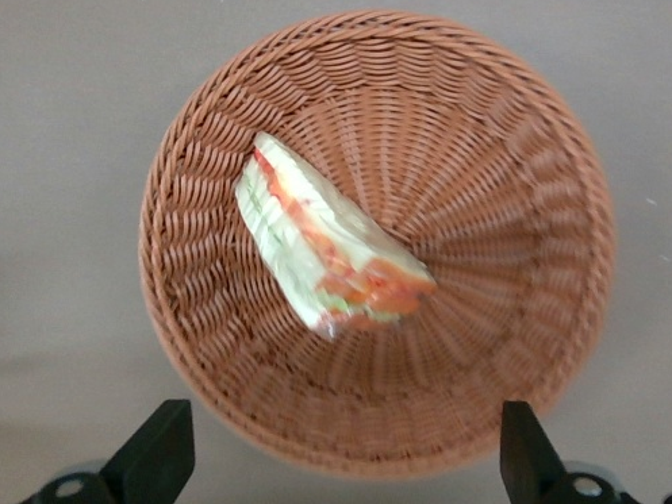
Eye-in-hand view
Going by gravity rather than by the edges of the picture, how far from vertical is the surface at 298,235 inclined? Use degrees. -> 38°
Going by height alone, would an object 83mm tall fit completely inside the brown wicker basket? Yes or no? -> no
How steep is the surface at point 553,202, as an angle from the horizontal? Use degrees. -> 57°
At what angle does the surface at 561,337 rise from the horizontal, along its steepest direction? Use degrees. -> 55°
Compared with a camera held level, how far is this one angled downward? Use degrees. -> 78°
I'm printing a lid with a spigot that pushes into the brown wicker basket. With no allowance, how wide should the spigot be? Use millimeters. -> 274mm
